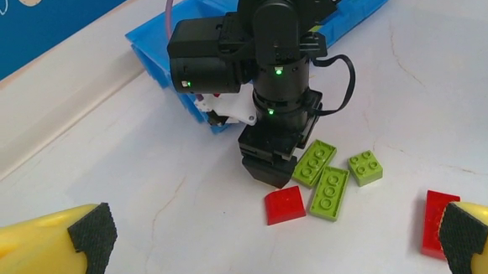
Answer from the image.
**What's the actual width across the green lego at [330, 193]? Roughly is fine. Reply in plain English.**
The estimated width of the green lego at [330, 193] is 3 centimetres.

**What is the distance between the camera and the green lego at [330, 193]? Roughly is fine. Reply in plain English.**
Along the camera's viewing axis, the green lego at [330, 193] is 40 centimetres out.

